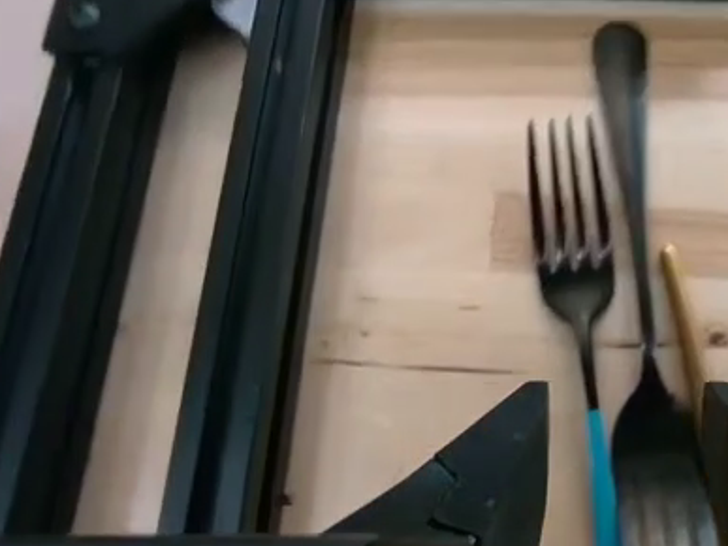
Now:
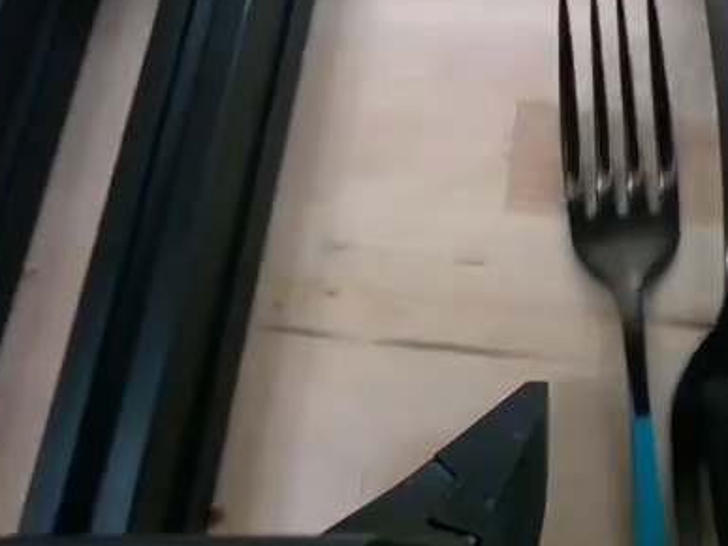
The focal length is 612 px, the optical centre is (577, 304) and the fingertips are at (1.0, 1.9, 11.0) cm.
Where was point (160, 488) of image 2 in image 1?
[256, 488]
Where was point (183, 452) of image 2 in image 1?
[267, 460]
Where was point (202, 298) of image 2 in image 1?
[276, 342]
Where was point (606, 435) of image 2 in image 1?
[569, 442]
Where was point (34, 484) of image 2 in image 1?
[167, 495]
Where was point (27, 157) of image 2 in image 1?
[125, 235]
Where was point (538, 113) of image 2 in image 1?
[510, 200]
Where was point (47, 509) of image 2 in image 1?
[178, 512]
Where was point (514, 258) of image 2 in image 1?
[499, 304]
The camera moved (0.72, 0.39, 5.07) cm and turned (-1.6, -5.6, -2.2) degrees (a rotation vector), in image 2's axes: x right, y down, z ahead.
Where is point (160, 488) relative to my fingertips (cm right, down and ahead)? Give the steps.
In image 1: (256, 488)
Lens distortion: small
Corrected for the turn = (256, 488) rotated by (1.6, 5.6, 2.2) degrees = (325, 451)
Parallax in x = 325 - 160 = 165 px
Pixels from centre = 325 - 577 = -252 px
Depth = (focal length * move right - pixels from centre * move ahead) / parallax = (612 * 0.72 - (-252) * 5.07) / 165 = (440.64 - (-1277.64)) / 165 = 1718.28 / 165 = 10.4 cm
Right of the camera = (x - centre x) * depth / focal length = (160 - 577) * 10.4 / 612 = -7.1 cm
Down from the camera = (y - centre y) * depth / focal length = (488 - 304) * 10.4 / 612 = 3.1 cm
Offset = (right, down, depth) - fingertips = (-7.1, 3.1, 10.4) - (1.0, 1.9, 11.0) = (-8.1, 1.2, -0.6) cm
Between the fingers? no
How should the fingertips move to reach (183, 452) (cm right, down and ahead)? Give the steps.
In image 1: (267, 460)
Lens distortion: small
Corrected for the turn = (267, 460) rotated by (1.6, 5.6, 2.2) degrees = (335, 425)
Parallax in x = 335 - 183 = 152 px
Pixels from centre = 335 - 577 = -242 px
Depth = (focal length * move right - pixels from centre * move ahead) / parallax = (612 * 0.72 - (-242) * 5.07) / 152 = (440.64 - (-1226.94)) / 152 = 1667.58 / 152 = 11.0 cm
Right of the camera = (x - centre x) * depth / focal length = (183 - 577) * 11.0 / 612 = -7.1 cm
Down from the camera = (y - centre y) * depth / focal length = (452 - 304) * 11.0 / 612 = 2.7 cm
Offset = (right, down, depth) - fingertips = (-7.1, 2.7, 11.0) - (1.0, 1.9, 11.0) = (-8.1, 0.8, 0.0) cm
Between the fingers? no
